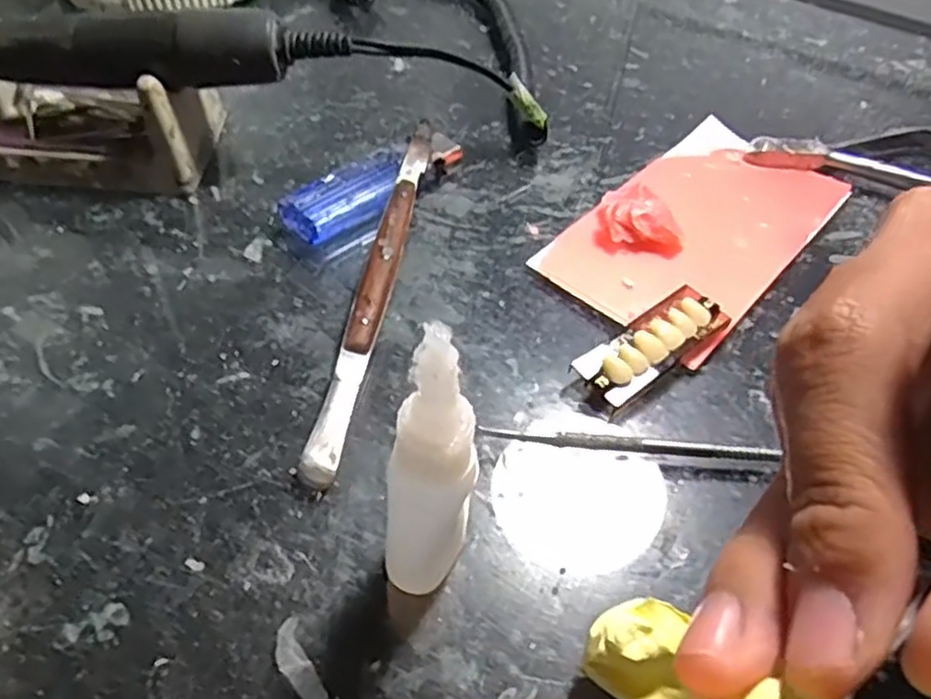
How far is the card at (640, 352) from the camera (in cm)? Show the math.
Opposite edges: (590, 401), (713, 301)
True size across the view ≈ 5.5 cm
Size in the image = √((713 - 590)² + (401 - 301)²) = 159 px
Focal length ≈ 700 px
Depth = focal length · true size / size in the image = 700 · 5.5 / 159 = 24.2 cm
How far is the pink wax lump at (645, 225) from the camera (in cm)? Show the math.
Opposite edges: (598, 220), (675, 220)
True size across the view ≈ 3.2 cm
Size in the image = 675 - 598 = 77 px
Depth = focal length · true size / size in the image = 700 · 3.2 / 77 = 29.1 cm
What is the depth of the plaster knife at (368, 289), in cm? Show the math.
Opposite edges: (430, 126), (309, 487)
True size across the view ≈ 13.9 cm
Size in the image = √((430 - 309)² + (487 - 126)²) = 381 px
Depth = focal length · true size / size in the image = 700 · 13.9 / 381 = 25.5 cm
